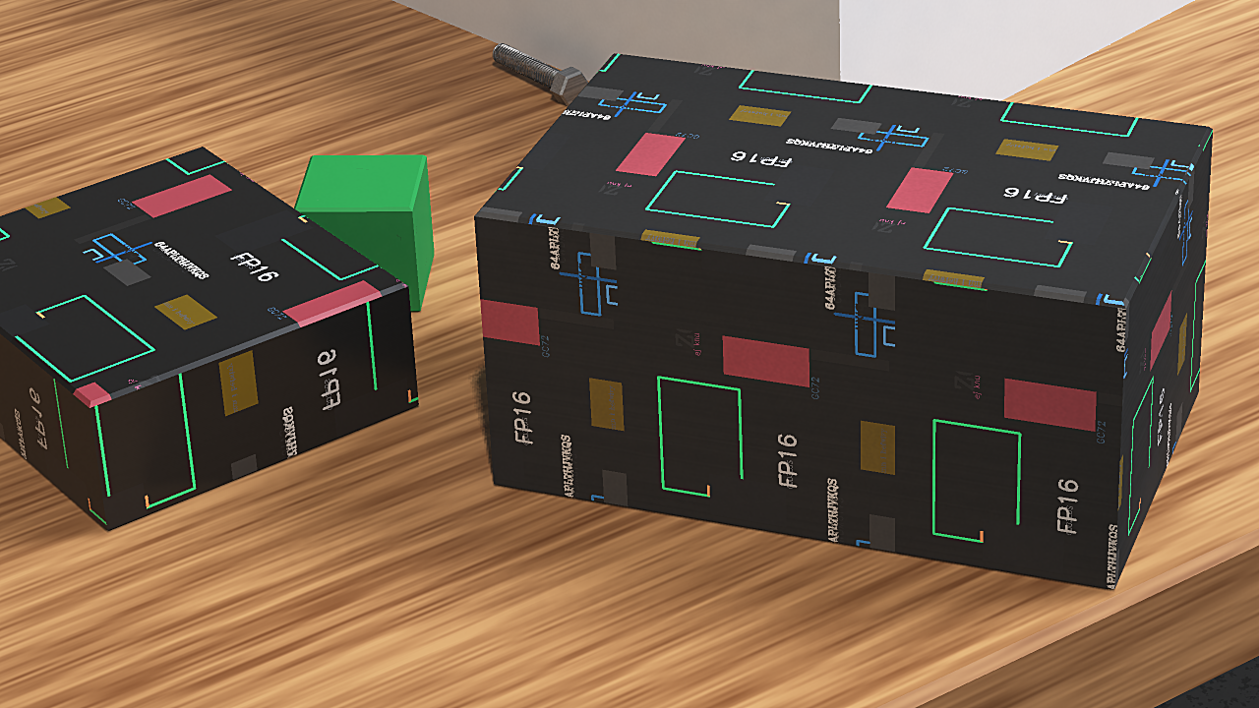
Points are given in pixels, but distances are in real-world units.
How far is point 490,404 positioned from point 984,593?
3.96 inches

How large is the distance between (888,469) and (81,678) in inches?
5.90

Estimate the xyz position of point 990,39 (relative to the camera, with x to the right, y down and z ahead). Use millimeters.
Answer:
(83, -72, 759)

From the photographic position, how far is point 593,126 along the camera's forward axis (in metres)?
0.633

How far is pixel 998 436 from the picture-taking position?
58.8 cm

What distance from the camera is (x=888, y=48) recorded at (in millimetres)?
733

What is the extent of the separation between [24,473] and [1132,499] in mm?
215

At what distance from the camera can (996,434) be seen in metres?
0.588

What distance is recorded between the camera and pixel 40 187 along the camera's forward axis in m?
0.752

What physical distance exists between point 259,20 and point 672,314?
25.9 centimetres

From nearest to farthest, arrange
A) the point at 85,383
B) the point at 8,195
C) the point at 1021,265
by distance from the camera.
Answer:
1. the point at 1021,265
2. the point at 85,383
3. the point at 8,195

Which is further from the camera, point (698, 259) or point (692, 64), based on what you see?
point (692, 64)

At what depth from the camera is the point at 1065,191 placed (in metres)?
0.602

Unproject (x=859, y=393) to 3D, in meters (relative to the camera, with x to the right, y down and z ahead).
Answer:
(0.041, 0.007, 0.594)

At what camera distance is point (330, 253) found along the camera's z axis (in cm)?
65.9

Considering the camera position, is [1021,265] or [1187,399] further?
[1187,399]

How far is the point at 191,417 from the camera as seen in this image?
2.058 ft
